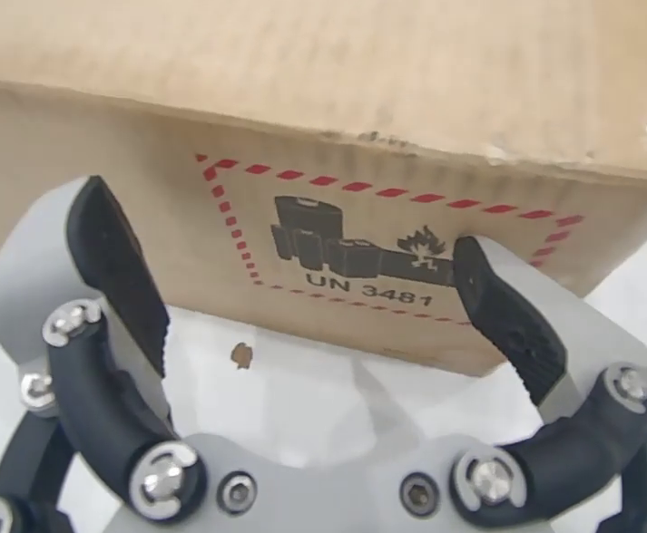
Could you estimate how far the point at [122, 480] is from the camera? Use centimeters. 6.8 centimeters or so.
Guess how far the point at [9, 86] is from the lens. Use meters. 0.100 meters or so.
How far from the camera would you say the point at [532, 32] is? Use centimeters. The point at [532, 32] sits about 9.3 centimeters away.
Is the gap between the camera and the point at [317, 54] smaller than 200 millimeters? Yes.
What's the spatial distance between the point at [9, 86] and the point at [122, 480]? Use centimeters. Looks like 9.5 centimeters.
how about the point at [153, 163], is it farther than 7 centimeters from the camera Yes.
